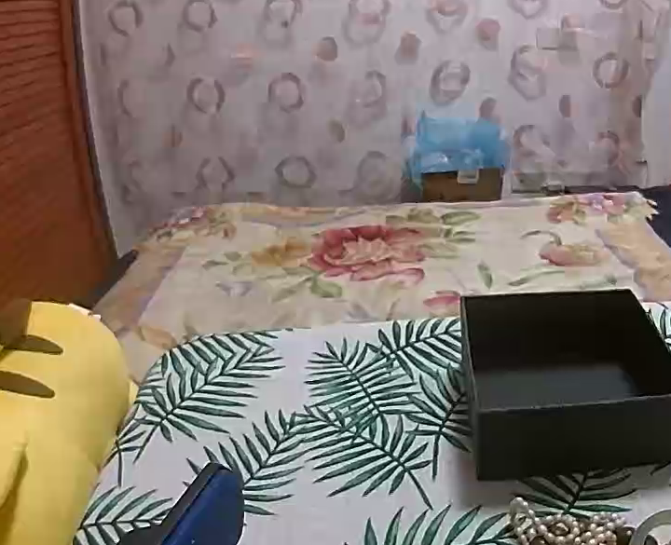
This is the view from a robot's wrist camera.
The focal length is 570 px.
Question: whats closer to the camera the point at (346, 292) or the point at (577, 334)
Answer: point at (577, 334)

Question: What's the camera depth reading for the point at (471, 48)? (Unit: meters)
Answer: 2.05

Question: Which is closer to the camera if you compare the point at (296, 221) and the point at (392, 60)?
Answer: point at (296, 221)

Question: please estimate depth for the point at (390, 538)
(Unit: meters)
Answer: 0.29

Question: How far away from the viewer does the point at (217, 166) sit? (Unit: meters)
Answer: 2.27

